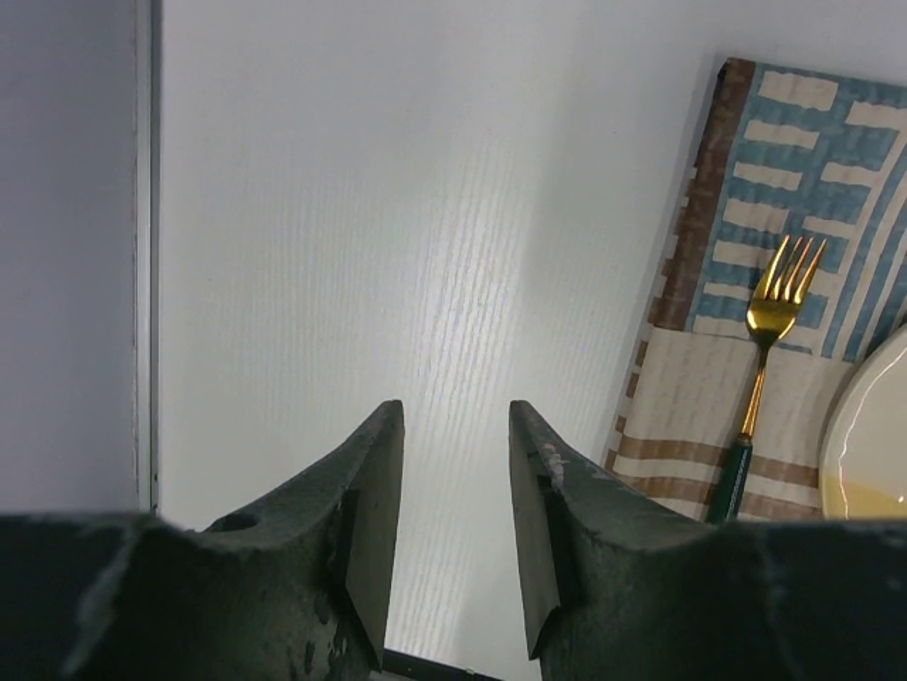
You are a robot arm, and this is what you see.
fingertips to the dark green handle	226 mm
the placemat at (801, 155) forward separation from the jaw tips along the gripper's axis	148 mm
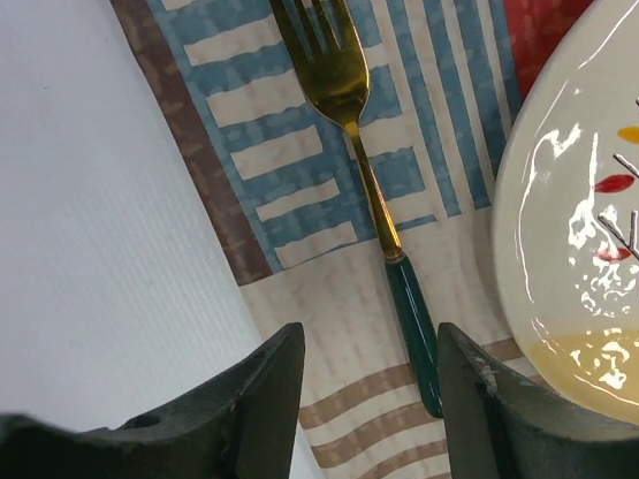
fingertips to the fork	97 mm
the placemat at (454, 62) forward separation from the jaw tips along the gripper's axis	73 mm
